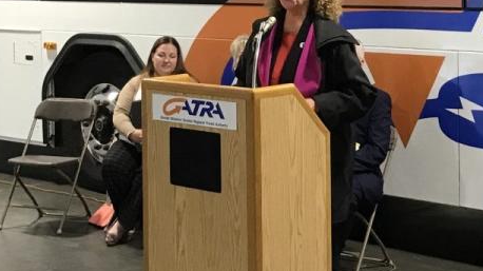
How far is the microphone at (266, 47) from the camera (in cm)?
409.4
